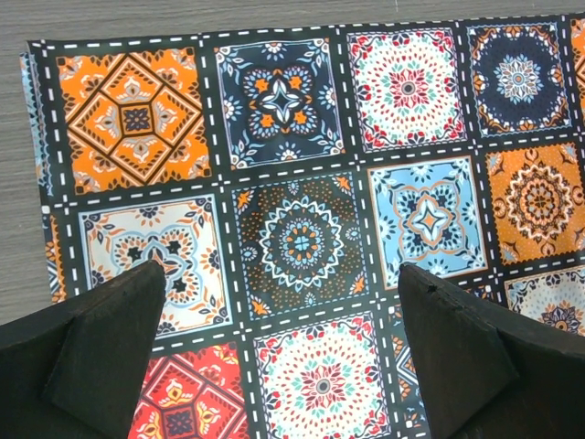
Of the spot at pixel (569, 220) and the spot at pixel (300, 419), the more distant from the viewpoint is the spot at pixel (569, 220).
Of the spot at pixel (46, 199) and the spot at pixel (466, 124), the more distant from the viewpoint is the spot at pixel (466, 124).
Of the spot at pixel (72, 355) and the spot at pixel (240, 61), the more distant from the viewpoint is the spot at pixel (240, 61).
